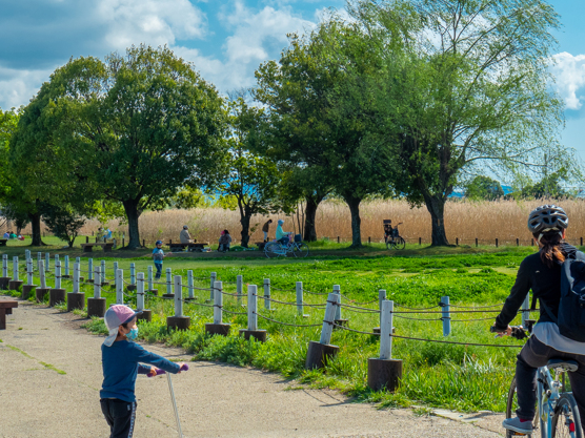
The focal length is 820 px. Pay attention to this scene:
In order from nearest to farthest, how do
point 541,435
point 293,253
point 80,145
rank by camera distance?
point 541,435
point 293,253
point 80,145

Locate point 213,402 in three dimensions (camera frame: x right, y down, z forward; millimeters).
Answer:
(-793, 1831, 8127)

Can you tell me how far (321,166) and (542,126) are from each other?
10.1m

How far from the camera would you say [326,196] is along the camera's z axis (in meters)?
44.3

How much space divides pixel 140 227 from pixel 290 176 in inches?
560

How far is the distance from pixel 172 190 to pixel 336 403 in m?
35.0

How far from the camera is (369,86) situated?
36.6m

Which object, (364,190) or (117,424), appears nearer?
(117,424)

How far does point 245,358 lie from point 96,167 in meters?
31.9

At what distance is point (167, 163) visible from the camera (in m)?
41.1

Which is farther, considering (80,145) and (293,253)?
(80,145)

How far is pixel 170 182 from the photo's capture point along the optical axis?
136ft

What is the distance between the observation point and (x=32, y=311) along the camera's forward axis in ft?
57.6

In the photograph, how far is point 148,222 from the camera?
50975 mm

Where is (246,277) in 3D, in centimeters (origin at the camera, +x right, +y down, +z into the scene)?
(-122, 156, 2158)

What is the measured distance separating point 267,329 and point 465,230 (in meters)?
29.5

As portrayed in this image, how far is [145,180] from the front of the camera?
133 ft

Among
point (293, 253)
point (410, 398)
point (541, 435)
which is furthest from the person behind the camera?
point (293, 253)

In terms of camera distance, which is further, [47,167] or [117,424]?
[47,167]

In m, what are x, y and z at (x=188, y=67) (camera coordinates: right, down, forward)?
(-5.52, -8.06, 43.08)

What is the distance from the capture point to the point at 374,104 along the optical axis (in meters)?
36.3

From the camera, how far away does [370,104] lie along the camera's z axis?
36.5 m

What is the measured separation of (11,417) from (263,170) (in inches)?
1527
